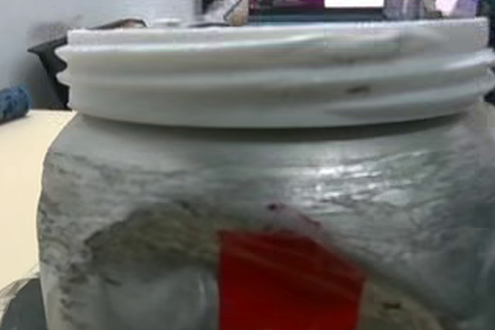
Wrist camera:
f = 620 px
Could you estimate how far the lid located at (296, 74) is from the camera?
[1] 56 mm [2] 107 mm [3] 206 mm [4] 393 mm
1
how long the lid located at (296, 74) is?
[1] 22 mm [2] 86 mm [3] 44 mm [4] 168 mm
3
